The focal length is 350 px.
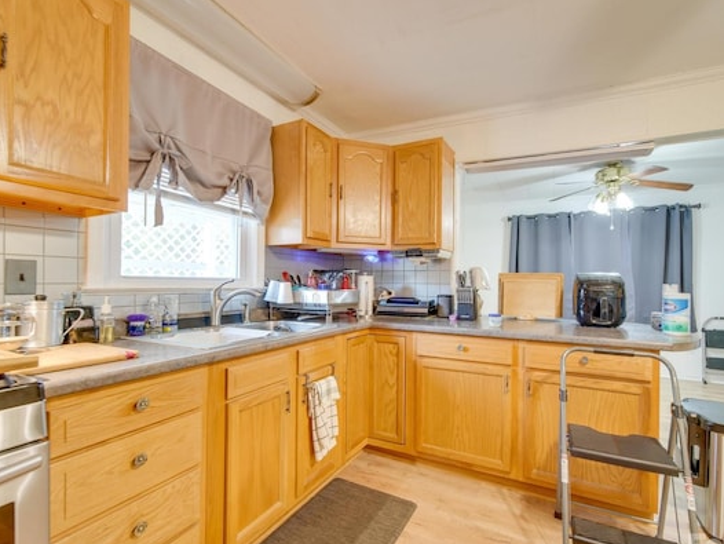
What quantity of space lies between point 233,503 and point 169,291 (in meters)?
1.04

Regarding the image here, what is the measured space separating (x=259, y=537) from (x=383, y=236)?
6.07 ft

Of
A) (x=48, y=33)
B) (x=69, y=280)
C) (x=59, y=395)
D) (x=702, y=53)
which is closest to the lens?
(x=59, y=395)

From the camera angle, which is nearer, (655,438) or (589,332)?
(655,438)

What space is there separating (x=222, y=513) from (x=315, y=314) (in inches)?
46.0

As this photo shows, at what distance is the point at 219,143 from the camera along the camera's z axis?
200cm

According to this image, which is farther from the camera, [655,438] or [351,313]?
[351,313]

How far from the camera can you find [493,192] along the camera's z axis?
4286 millimetres

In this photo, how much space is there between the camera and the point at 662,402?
292 centimetres

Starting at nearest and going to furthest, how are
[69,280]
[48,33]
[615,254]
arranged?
[48,33] < [69,280] < [615,254]

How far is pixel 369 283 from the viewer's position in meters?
2.45

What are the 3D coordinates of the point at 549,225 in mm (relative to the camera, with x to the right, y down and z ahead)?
(2603, -639, 4571)

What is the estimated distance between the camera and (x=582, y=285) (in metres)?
1.94

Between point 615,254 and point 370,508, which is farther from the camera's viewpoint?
point 615,254

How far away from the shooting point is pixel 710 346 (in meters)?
3.68

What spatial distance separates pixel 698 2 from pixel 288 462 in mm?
2790

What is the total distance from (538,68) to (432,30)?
731 mm

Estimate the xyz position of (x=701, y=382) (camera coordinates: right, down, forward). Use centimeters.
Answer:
(404, 131, 373)

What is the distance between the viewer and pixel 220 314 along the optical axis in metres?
2.00

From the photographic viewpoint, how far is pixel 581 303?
6.36 ft

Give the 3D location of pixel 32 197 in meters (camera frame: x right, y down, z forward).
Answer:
(-1.02, -0.23, 1.18)

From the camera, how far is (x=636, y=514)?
153cm

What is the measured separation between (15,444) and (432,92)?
255 cm
